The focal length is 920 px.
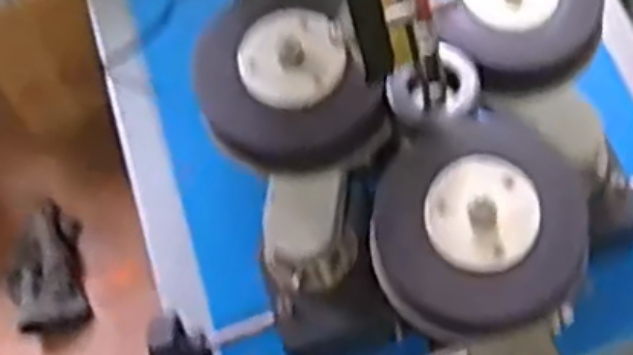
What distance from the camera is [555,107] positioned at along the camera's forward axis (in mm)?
684

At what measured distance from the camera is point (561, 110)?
2.241 ft

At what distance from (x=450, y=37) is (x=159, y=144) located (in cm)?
33.3

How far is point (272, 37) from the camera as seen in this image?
0.641m

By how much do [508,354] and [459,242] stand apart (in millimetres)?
103

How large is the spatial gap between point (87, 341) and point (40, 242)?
120 mm

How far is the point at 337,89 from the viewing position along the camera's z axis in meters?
0.624

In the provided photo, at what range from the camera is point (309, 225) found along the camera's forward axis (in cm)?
68.9

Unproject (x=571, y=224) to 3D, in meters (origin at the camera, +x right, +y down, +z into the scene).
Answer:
(0.158, 0.030, 0.560)

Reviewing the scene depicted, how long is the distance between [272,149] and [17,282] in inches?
20.63

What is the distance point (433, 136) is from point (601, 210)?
0.708 feet

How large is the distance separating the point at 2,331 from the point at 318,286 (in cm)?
47.2

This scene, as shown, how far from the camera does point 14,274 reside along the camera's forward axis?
106.0 cm

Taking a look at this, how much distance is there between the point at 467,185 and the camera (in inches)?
22.50

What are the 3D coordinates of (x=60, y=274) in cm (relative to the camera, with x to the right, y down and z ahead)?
(-26.7, 10.1, 106.6)

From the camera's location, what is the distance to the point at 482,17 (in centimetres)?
63.1

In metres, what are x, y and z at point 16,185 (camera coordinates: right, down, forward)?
(-0.349, 0.006, 1.185)

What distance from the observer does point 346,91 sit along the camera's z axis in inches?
24.58
